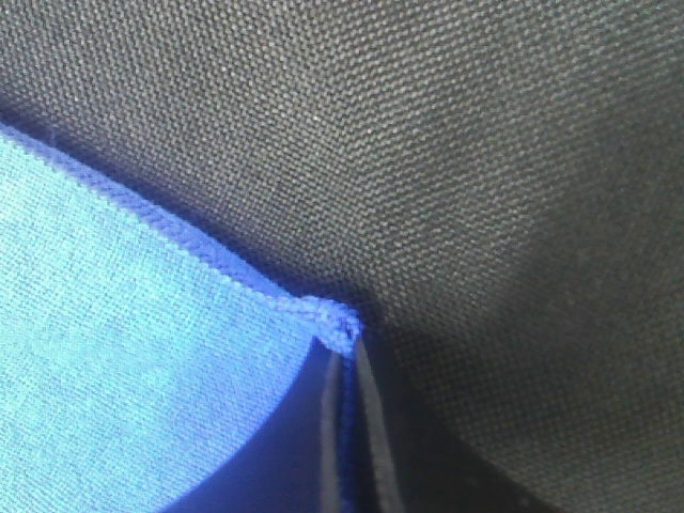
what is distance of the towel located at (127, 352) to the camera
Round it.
That's 12 cm.
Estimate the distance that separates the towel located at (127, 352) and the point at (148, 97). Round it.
The distance is about 5 cm.
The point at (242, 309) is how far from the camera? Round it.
11 cm.
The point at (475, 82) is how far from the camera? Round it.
It's roughly 10 cm from the lens.
